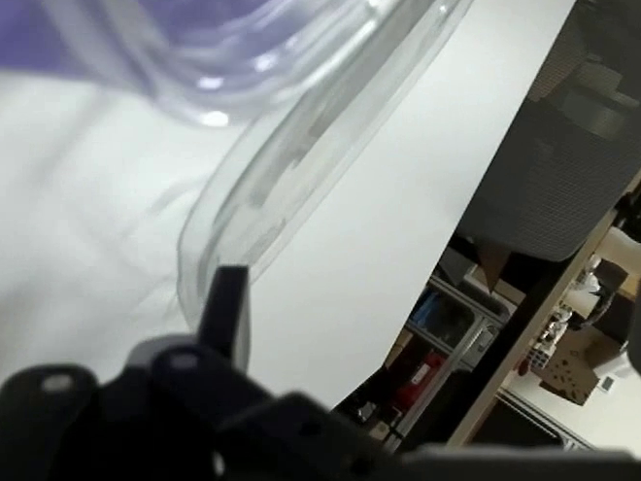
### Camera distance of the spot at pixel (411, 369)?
roughly 3412 millimetres

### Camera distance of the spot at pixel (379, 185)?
roughly 350 millimetres

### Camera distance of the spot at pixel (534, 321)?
roughly 1587 millimetres

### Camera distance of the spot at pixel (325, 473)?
roughly 84 millimetres

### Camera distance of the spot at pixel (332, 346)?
roughly 448 millimetres

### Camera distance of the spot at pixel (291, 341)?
roughly 372 millimetres

